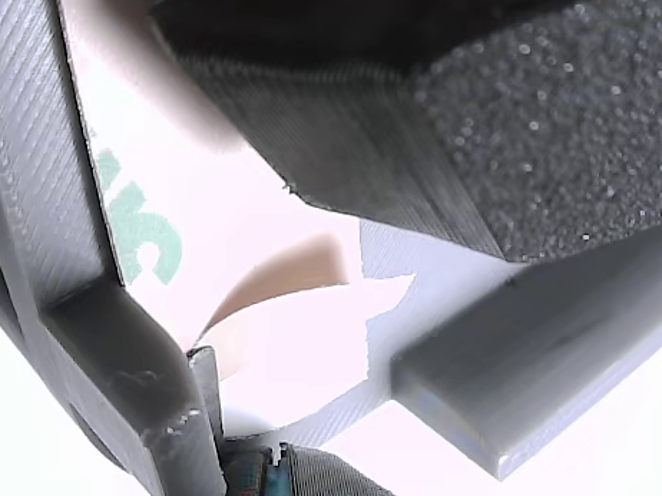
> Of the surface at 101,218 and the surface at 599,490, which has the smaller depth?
the surface at 101,218
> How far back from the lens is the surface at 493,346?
around 0.138 m
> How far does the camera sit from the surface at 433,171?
around 0.071 m
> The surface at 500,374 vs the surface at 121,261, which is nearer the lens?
the surface at 121,261
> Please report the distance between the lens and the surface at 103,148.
around 0.086 m
